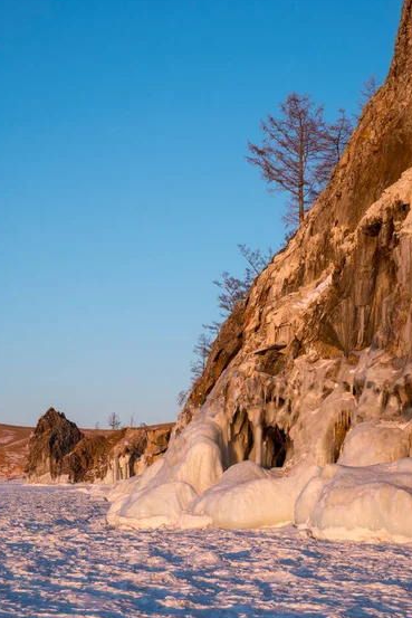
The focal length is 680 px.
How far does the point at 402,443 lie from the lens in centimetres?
1207

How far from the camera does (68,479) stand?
51.6m

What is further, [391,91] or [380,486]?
[391,91]

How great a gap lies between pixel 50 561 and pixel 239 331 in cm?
1423

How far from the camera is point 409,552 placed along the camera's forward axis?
26.9 ft

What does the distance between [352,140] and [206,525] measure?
1145cm

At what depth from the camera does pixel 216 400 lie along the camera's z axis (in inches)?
713

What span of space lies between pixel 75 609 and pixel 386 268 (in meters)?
11.6

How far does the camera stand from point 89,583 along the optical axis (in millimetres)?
6840

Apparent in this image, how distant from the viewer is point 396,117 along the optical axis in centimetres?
1701

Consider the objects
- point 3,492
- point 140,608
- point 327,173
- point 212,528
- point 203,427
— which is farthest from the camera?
point 3,492

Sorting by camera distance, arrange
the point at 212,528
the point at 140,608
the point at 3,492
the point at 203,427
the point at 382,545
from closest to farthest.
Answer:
the point at 140,608 < the point at 382,545 < the point at 212,528 < the point at 203,427 < the point at 3,492

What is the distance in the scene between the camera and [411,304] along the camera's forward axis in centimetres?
1371

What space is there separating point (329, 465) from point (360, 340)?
4.91m

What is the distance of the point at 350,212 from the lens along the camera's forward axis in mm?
17687

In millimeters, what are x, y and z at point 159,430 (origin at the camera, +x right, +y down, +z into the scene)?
(-2631, 6833, 38268)

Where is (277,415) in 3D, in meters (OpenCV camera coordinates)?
(1.75, 2.60, 16.72)

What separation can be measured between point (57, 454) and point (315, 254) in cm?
4166

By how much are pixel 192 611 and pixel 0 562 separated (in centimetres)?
377

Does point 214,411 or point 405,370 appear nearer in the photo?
point 405,370

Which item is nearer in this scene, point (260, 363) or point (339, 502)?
point (339, 502)

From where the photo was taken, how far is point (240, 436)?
1711cm

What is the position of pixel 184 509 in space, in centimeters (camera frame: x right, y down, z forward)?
(-42, 398, 1356)
